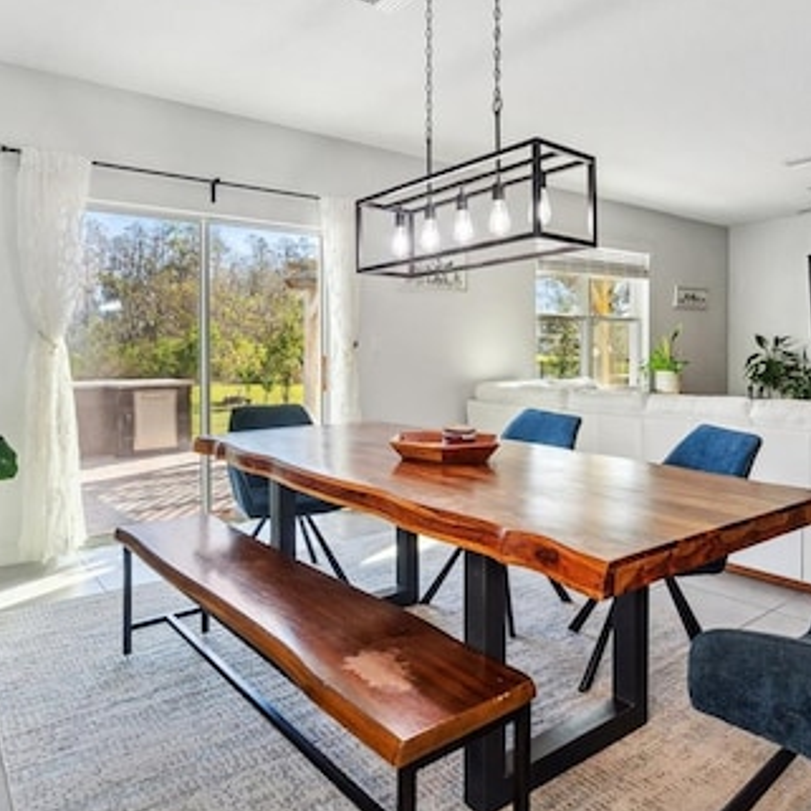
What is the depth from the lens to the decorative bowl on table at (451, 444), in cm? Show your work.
Opposite edges: (390, 444), (498, 448)
Physical size parallel to the image plane ≈ 38.2 cm
Apparent size = √((498 − 390)² + (448 − 444)²) = 108 px
Focal length ≈ 680 px
Depth = focal length × physical size ÷ apparent size = 680 × 38.2 ÷ 108 = 240.5 cm
